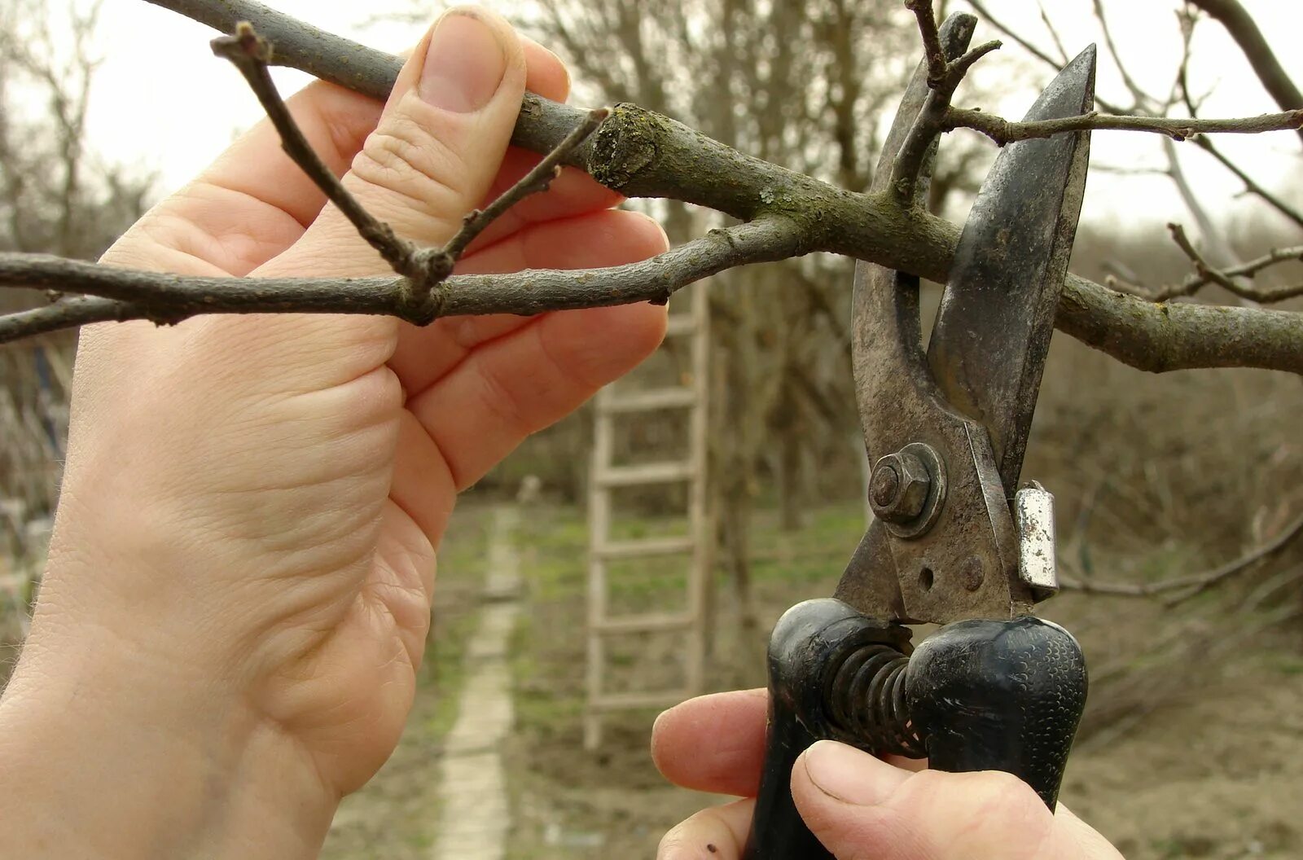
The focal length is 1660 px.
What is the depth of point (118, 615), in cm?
34.2
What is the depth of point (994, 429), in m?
0.338
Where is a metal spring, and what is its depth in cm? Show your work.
Location: (875, 701)
Opposite edges: (857, 651), (898, 755)
Size in the image = sqrt((898 - 857)^2 + (755 - 651)^2) = 112 px
Physical size: about 2.3 cm
Depth = focal length * physical size / size in the image = 1660 * 2.3 / 112 = 34.1 cm
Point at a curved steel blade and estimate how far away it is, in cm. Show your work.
Location: (1014, 273)
Opposite edges: (1006, 495), (1092, 46)
Size in the image = sqrt((1092 - 1006)^2 + (495 - 46)^2) = 457 px
Physical size: about 9.2 cm
Depth = focal length * physical size / size in the image = 1660 * 9.2 / 457 = 33.4 cm
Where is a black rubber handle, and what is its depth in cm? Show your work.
Location: (1000, 699)
Opposite edges: (910, 664), (1075, 729)
Size in the image = sqrt((1075 - 910)^2 + (729 - 664)^2) = 177 px
Physical size: about 3.3 cm
Depth = focal length * physical size / size in the image = 1660 * 3.3 / 177 = 30.9 cm
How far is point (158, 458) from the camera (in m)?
0.345
